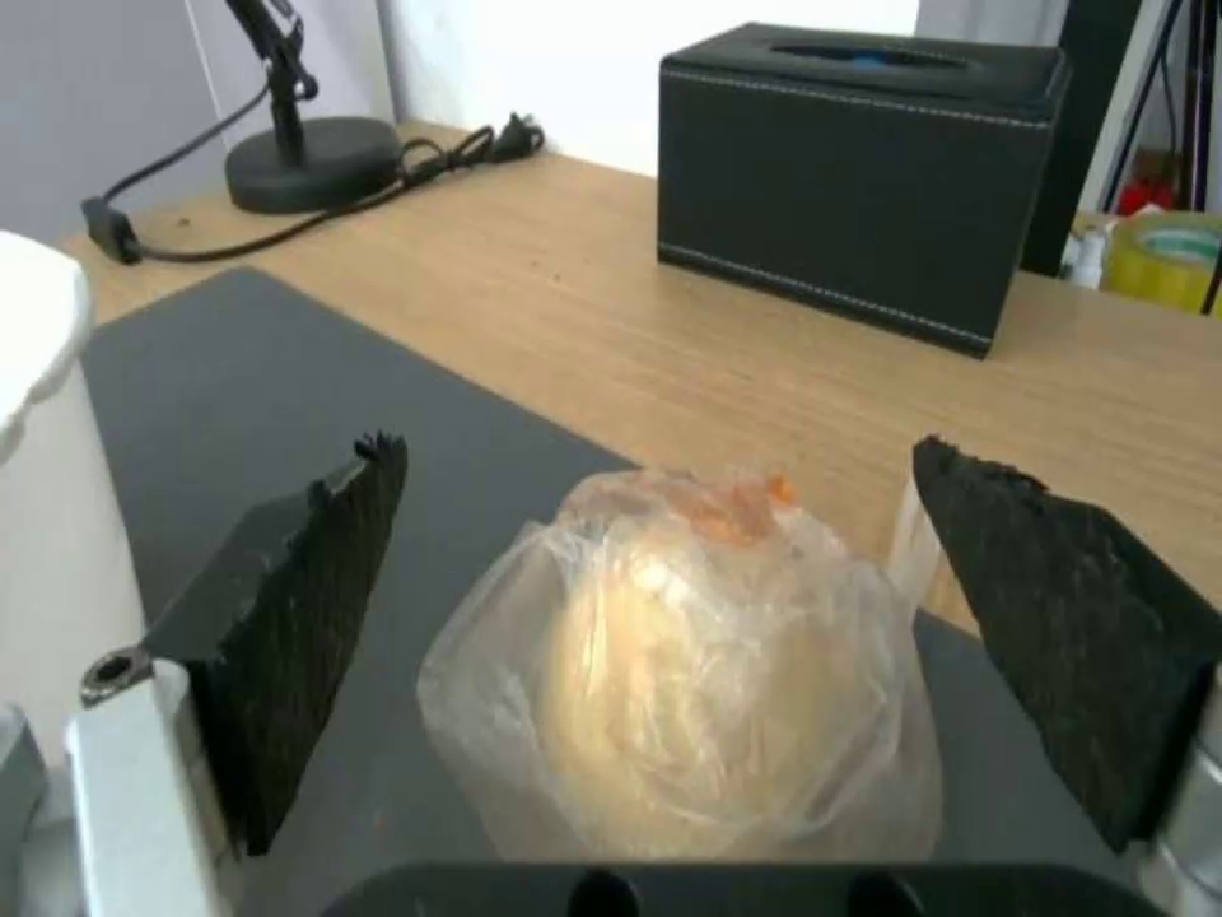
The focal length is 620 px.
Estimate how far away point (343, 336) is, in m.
0.34
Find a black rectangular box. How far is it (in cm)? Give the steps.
Pixel: (864, 177)
Edge pixels: (659, 105), (1035, 208)
Span in the image = √((1035 - 659)² + (208 - 105)²) = 390 px
True span ≈ 20.2 cm
Distance = focal length × true span / span in the image = 620 × 20.2 / 390 = 32.1 cm
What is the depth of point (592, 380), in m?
0.30
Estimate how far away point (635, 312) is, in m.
0.35
